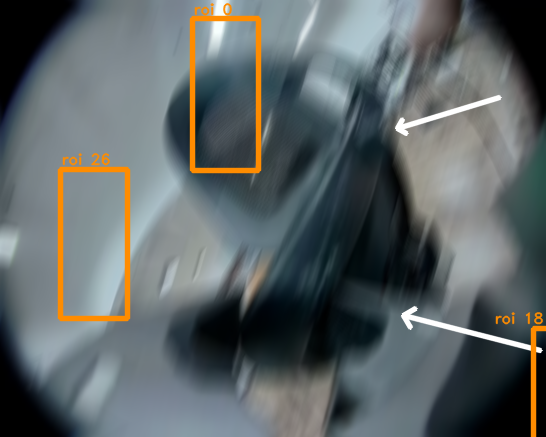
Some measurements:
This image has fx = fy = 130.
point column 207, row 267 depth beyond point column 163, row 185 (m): 4.28
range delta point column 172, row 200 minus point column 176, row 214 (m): -2.60
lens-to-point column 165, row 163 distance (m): 1.45
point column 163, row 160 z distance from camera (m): 1.45
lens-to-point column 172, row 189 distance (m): 1.42
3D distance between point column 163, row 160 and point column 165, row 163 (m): 0.09
